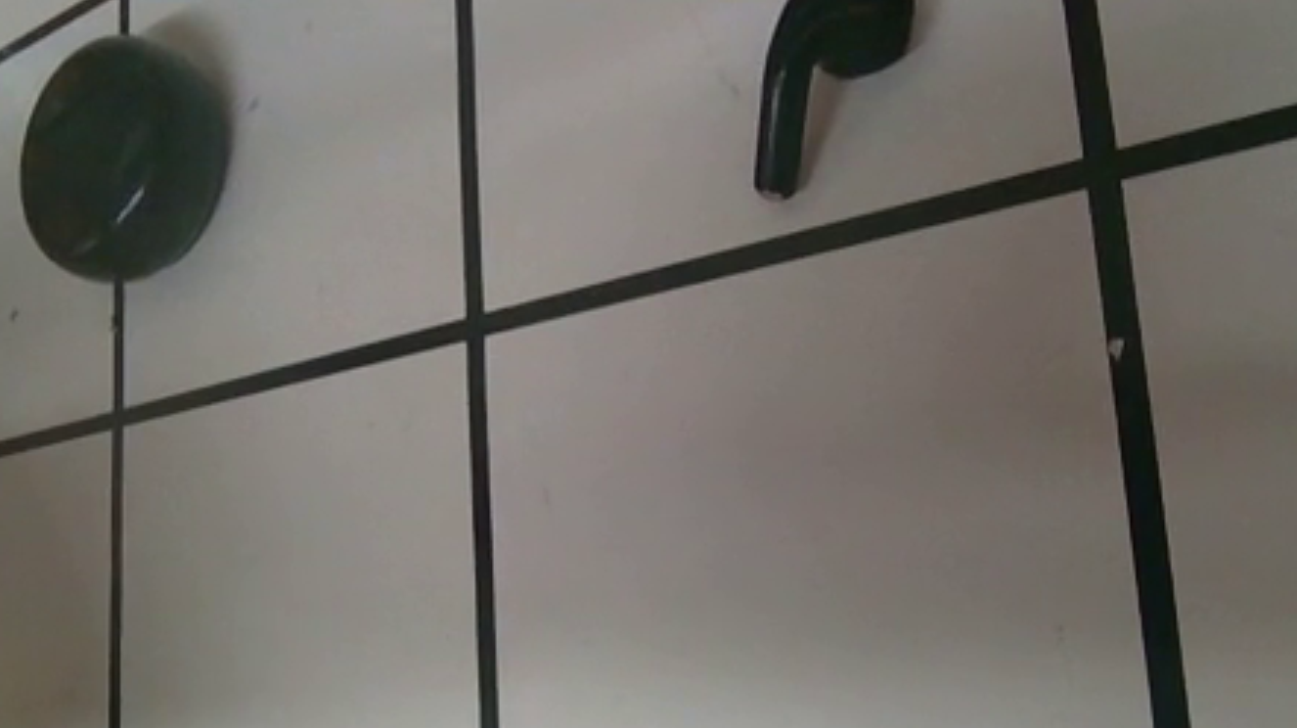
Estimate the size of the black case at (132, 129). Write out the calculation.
Real size: about 4.8 cm
Opposite edges: (94, 281), (154, 42)
Size in pixels = sqrt((154 - 94)^2 + (281 - 42)^2) = 246 px
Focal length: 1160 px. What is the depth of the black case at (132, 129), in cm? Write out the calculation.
Distance from the camera = focal length * real size / size in pixels = 1160 * 4.8 / 246 = 22.6 cm
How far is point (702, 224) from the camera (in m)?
0.170
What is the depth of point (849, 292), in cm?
15.6
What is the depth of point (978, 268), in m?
0.147
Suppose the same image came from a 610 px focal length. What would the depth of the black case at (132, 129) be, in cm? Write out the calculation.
Distance from the camera = focal length * real size / size in pixels = 610 * 4.8 / 246 = 11.9 cm
